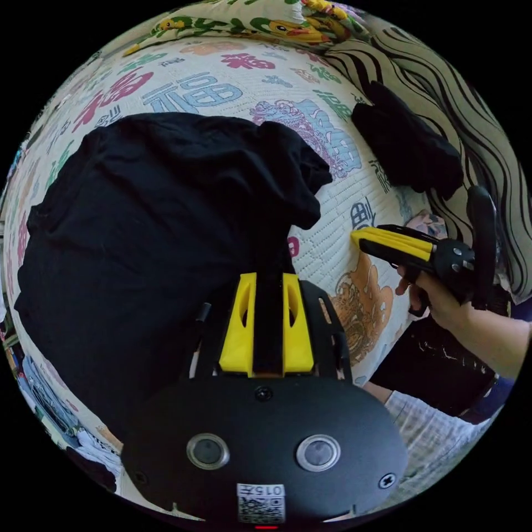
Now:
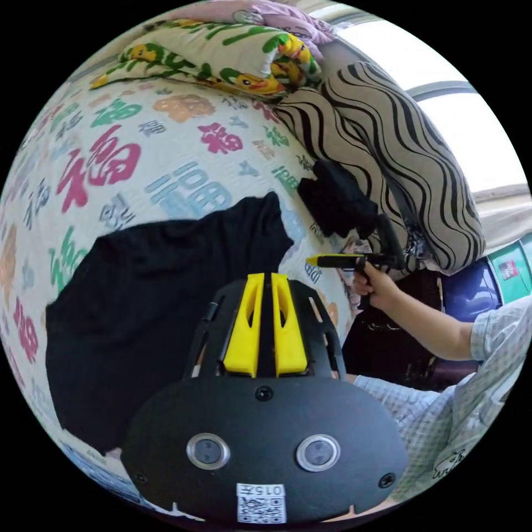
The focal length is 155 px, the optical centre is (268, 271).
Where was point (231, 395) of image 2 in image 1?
on the gripper
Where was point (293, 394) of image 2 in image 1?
on the gripper
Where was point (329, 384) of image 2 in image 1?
on the gripper
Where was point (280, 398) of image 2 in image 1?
on the gripper
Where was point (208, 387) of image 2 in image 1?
on the gripper
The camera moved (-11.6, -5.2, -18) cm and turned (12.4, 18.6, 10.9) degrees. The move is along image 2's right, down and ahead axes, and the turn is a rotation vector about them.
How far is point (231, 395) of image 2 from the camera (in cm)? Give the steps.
Match in image 1: it moves with the camera, so can't triangulate
Estimated depth ≈ 4.5 cm
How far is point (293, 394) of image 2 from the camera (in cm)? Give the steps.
Match in image 1: it moves with the camera, so can't triangulate
Estimated depth ≈ 4.6 cm
